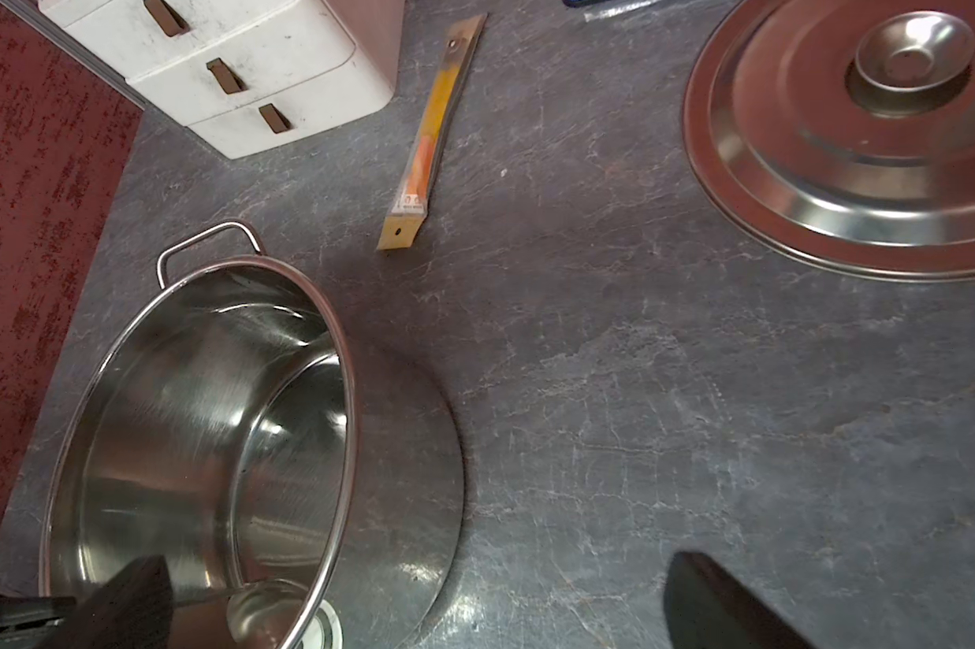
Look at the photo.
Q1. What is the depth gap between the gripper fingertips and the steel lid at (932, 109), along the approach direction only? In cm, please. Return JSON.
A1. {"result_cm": 28.3}

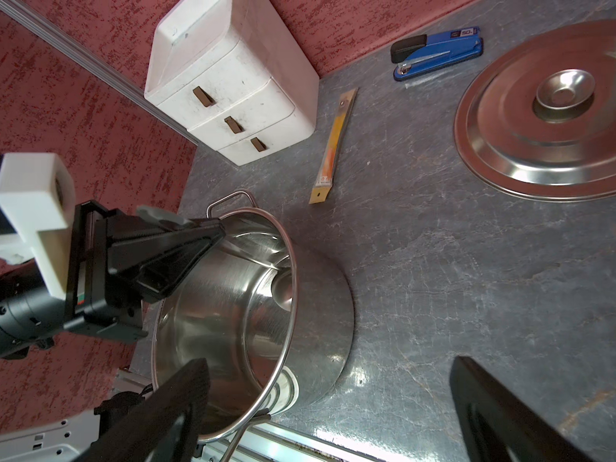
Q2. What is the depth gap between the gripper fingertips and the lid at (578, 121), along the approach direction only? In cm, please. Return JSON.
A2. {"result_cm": 28.7}

